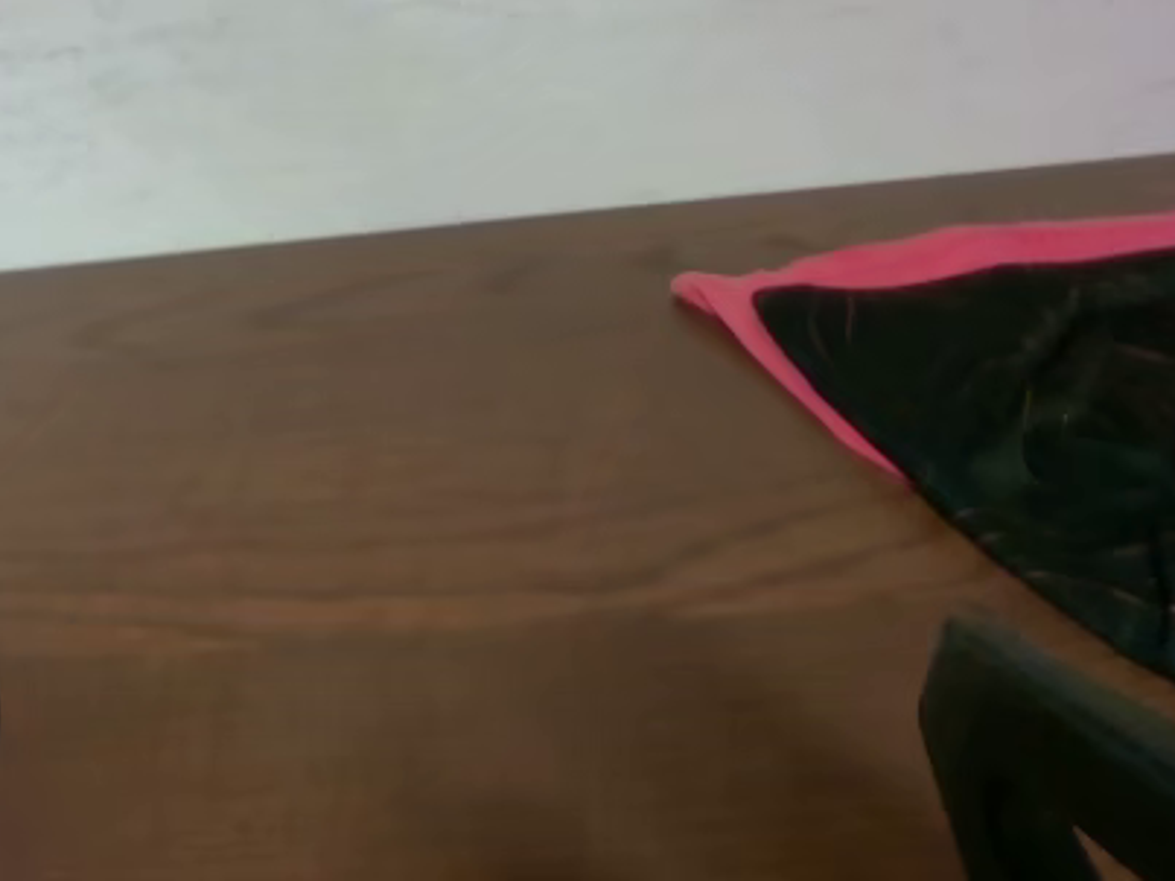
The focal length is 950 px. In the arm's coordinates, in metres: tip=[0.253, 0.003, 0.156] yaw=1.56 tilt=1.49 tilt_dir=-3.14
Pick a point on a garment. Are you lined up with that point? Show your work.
Garment: at (1112, 380)
Going straight down, the gripper lands: below the image
Offset right in the image ≈ 0.248 m
Offset up in the image ≈ 0.267 m
Image right, in the arm's axes = (cos(yaw), sin(yaw)) = (cos(1.56), sin(1.56)) = (0.011, 1.000)
Image up, in the arm's axes = (-sin(yaw), cos(yaw)) = (-1.000, 0.011)
Move = offset right × image right + offset up × image up = 0.248 × (0.011, 1.000) + 0.267 × (-1.000, 0.011) = (-0.264, 0.251) m
New position = tip + move = (0.253, 0.003) + (-0.264, 0.251) = (-0.011, 0.254) m
Length of the move = √((-0.264)² + 0.251²) = 0.364 m
Lined up (within 0.02 m)? 0.364 ≥ 0.02, so no
